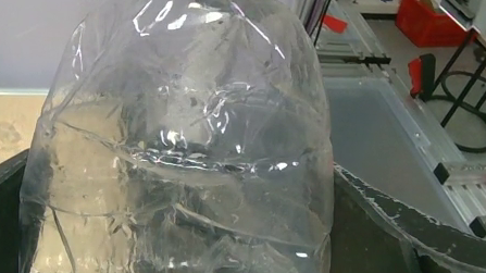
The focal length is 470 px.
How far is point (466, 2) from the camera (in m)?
0.659
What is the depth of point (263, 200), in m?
0.100
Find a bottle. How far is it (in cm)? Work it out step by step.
Location: (176, 186)
Edges: (54, 80), (321, 80)
Span in pixels = 321 - 54 = 267 px
Physical span ≈ 6.0 cm
Distance = focal length · physical span / span in pixels = 470 · 6.0 / 267 = 10.6 cm
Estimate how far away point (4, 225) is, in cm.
11.1
